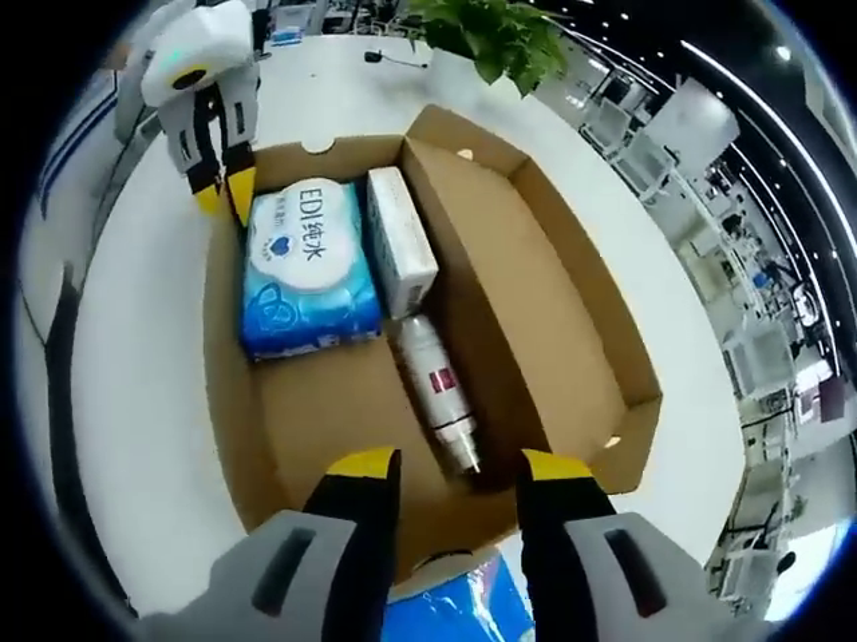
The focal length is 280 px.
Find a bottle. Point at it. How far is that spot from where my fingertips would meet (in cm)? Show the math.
Where the fingertips would meet: pixel (474, 442), depth ≈ 12.8 cm
Bottle: pixel (426, 360), depth ≈ 19.4 cm
Forward = object depth - fingertip depth = 19.4 - 12.8 = 6.6 cm
Right of the fingertips ≈ -2.8 cm
Down from the fingertips ≈ -3.2 cm
Straight-line distance = sqrt(forward^2 + right^2 + down^2) = sqrt(6.6^2 + (-2.8)^2 + (-3.2)^2) = 7.9 cm
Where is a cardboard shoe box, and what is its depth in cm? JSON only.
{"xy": [525, 306], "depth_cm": 18.0}
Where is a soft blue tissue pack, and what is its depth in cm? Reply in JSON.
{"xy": [311, 300], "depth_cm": 16.0}
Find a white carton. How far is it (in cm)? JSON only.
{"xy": [406, 261], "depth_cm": 18.1}
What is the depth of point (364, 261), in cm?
18.4
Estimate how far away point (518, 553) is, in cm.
17.9
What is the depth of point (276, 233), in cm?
16.1
